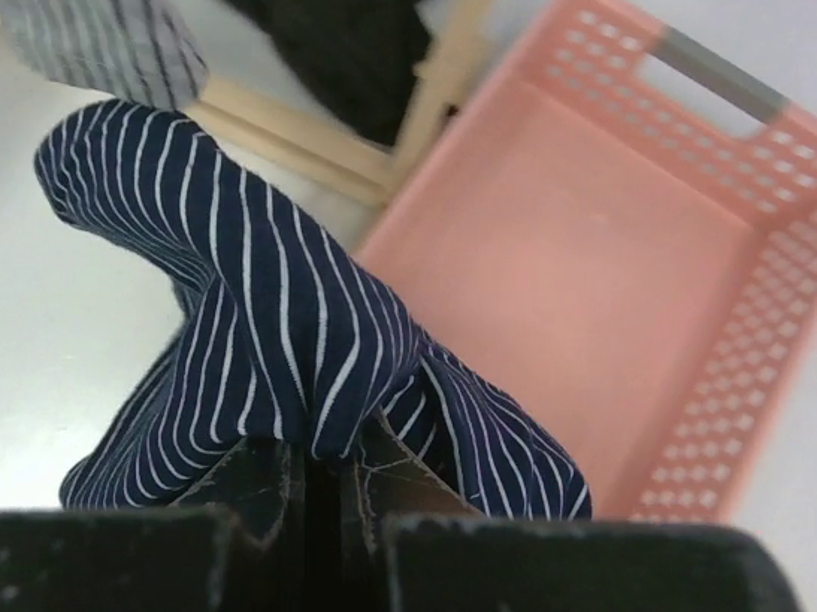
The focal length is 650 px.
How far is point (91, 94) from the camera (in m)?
0.409
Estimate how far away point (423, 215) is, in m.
0.401
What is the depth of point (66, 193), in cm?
15.6
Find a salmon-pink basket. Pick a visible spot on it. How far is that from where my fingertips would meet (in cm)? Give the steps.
Where the fingertips would meet: pixel (326, 390), depth ≈ 15.0 cm
Salmon-pink basket: pixel (611, 244), depth ≈ 41.5 cm
Forward = object depth − fingertip depth = 41.5 − 15.0 = 26.5 cm
Right of the fingertips ≈ 18.1 cm
Down from the fingertips ≈ -6.4 cm
Total distance = √(forward² + right² + down²) = √(26.5² + 18.1² + (-6.4)²) = 32.7 cm
